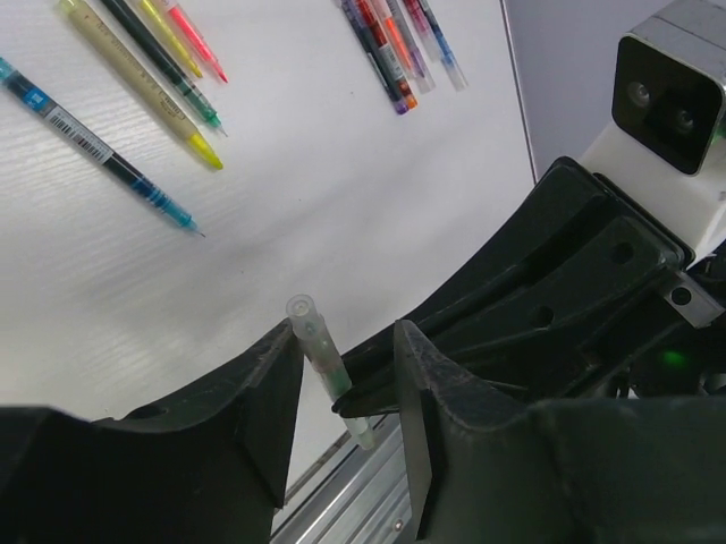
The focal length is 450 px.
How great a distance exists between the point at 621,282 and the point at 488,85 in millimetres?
412

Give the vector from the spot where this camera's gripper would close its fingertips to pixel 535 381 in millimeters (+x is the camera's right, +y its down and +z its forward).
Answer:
(74, 25, 28)

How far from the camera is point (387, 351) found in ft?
0.538

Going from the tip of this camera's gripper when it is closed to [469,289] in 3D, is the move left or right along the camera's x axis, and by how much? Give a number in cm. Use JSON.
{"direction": "right", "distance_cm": 4.5}

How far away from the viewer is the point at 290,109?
0.304 m

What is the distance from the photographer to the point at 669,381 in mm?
180

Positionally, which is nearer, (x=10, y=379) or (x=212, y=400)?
(x=212, y=400)

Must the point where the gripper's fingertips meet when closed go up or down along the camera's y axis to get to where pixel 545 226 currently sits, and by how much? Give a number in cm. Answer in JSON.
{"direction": "up", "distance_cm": 3.5}

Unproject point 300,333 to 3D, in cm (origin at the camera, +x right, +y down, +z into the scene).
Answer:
(-2.0, 1.6, 13.2)

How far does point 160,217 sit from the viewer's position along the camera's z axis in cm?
24.4

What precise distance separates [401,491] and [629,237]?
336 millimetres

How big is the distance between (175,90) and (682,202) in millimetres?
250

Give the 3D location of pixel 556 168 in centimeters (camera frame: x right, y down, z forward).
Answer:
(7.2, -4.1, 16.6)

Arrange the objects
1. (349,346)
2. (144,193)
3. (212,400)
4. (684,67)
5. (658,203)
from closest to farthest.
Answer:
(212,400) < (684,67) < (658,203) < (144,193) < (349,346)

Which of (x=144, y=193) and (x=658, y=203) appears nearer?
(x=658, y=203)

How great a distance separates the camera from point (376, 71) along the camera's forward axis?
1.190ft

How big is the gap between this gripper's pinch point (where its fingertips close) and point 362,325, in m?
0.214

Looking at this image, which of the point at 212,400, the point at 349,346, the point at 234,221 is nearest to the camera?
the point at 212,400

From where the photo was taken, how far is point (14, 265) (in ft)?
0.653

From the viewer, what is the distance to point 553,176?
16.6 cm

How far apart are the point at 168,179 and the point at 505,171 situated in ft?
1.315

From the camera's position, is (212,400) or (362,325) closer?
(212,400)

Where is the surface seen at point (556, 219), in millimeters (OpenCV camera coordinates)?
(69, -21, 160)

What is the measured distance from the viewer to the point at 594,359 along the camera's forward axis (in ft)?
0.549

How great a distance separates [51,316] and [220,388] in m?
0.173

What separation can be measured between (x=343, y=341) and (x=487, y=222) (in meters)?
0.245

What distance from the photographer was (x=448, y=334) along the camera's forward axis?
0.531 ft
